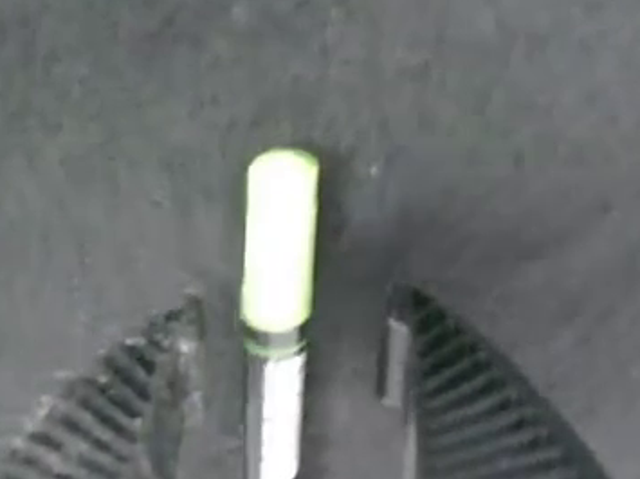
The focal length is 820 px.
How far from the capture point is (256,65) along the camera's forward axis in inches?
4.51

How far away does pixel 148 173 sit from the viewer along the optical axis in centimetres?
12.5

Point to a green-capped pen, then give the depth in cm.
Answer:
(278, 244), 12.2 cm

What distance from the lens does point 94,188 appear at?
0.127 m

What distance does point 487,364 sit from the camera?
109 millimetres

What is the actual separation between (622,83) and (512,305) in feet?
0.129

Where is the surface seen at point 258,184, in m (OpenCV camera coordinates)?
(-0.009, -0.008, 0.118)

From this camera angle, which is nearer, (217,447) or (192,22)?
(192,22)

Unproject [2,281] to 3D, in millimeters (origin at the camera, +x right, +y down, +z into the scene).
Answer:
(-54, 7, 138)

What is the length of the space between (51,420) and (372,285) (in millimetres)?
56

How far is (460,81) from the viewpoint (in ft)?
0.374

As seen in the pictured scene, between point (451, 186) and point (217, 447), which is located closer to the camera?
point (451, 186)

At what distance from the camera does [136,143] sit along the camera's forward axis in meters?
0.122

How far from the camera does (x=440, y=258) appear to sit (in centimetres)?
13.0

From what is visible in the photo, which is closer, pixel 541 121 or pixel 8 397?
pixel 541 121

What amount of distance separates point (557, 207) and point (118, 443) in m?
0.071

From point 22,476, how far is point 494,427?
0.182ft

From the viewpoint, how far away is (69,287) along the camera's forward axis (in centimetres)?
13.8
